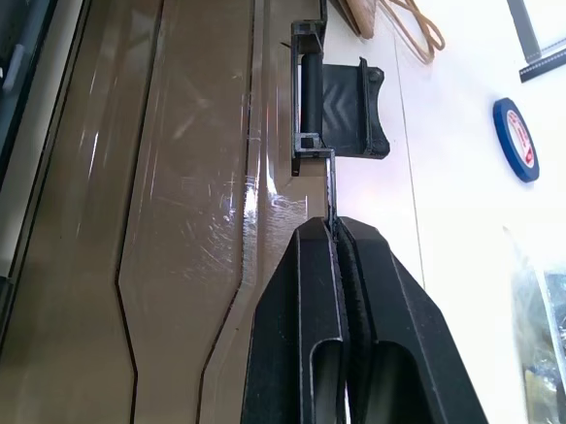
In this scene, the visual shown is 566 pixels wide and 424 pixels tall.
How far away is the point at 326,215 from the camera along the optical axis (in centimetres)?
10.4

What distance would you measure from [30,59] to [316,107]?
95 millimetres

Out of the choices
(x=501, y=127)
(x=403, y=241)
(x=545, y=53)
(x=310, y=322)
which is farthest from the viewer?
(x=545, y=53)

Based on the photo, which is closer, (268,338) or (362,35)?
(268,338)

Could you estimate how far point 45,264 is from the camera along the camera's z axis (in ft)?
0.364

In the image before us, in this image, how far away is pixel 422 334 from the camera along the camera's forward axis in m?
0.060

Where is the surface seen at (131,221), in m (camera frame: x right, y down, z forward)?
(-0.049, 0.003, 0.124)

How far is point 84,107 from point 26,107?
0.017 meters

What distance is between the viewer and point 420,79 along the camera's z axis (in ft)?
1.226

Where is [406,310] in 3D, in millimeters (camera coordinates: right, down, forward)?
(20, 16, 63)

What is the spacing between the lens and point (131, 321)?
0.114 metres

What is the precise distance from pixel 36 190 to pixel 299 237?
0.085m

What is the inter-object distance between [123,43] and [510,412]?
34.4 cm

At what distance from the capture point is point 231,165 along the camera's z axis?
0.472 feet

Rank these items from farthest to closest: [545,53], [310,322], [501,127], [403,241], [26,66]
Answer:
[545,53] → [501,127] → [403,241] → [26,66] → [310,322]

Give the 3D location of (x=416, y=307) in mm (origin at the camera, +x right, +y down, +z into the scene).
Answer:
(22, 16, 65)

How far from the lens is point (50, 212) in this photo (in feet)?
0.374

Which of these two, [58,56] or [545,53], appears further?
[545,53]

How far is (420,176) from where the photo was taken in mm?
307

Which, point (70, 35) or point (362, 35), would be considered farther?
point (362, 35)

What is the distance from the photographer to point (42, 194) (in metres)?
0.114

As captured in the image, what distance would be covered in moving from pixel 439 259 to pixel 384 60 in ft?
0.567

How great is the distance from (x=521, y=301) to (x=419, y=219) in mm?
129
